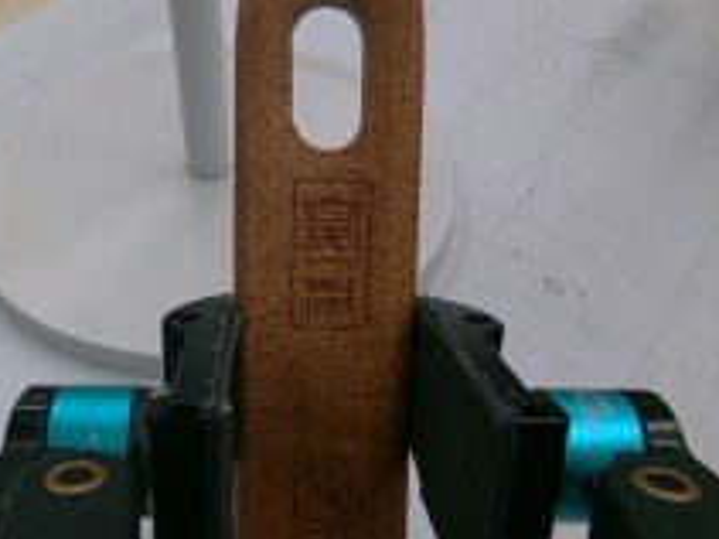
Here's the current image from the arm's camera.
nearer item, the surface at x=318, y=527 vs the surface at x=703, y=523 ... the surface at x=703, y=523
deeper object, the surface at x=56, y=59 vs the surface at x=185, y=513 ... the surface at x=56, y=59
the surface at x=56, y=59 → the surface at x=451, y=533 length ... 0.389 meters
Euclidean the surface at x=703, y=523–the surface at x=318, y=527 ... 0.047 meters
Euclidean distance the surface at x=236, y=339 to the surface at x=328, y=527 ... 0.028 meters
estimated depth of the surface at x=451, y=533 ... 0.085 meters
